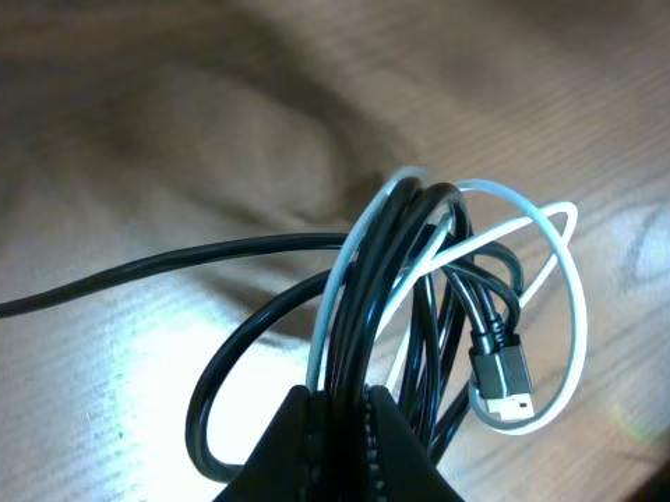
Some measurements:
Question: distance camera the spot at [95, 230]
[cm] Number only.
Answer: 16.6

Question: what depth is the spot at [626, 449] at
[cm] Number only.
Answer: 30.8

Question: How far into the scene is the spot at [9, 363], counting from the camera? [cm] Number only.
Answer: 16.1

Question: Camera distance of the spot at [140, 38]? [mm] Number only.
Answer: 162

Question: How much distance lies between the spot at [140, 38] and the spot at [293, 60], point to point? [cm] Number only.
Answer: 5.7

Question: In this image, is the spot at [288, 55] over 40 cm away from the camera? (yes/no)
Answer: No.

